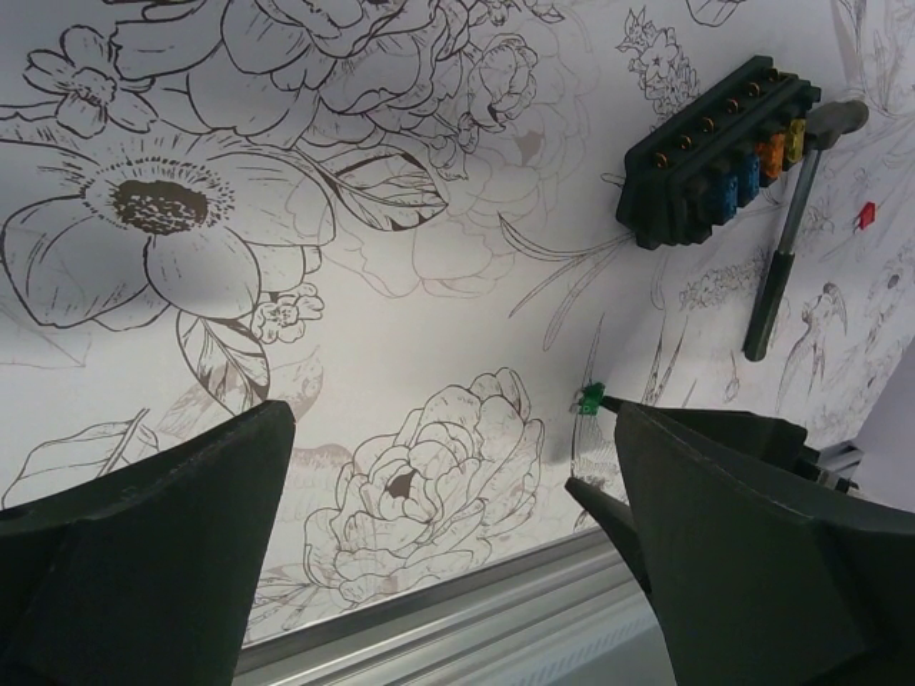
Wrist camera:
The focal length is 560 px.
In this image, is the small red fuse at (868, 215) less than 60 cm from the tips of the fingers? Answer yes or no.

yes

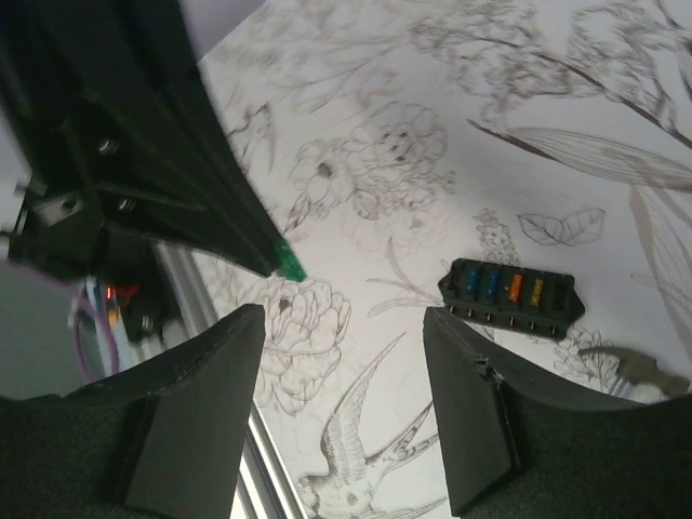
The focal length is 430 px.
In this image, is the small green blade fuse less than 1.8 cm from the tips of the fingers? Answer yes or no.

no

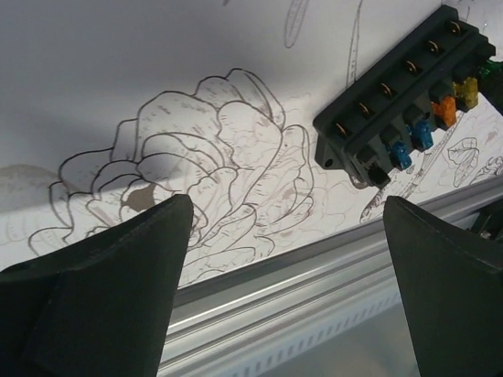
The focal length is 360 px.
In this image, is the fuse at (444, 111) less than 14 cm from the tips of the fingers? Answer yes or no.

yes

